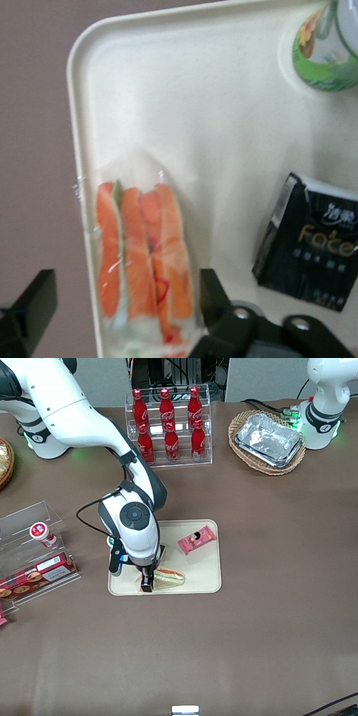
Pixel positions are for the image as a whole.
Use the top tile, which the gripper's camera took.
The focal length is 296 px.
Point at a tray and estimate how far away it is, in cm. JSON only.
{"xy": [207, 128], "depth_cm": 19.9}
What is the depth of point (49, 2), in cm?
20.5
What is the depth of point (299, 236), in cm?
17.1
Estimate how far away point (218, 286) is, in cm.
12.1
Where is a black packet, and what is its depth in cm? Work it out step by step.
Location: (313, 250)
Edge pixels: (296, 297), (333, 188)
Size in the image = sqrt((333 - 296)^2 + (297 - 188)^2) = 115 px
True size ≈ 6.9 cm
Distance = focal length * true size / size in the image = 296 * 6.9 / 115 = 17.8 cm
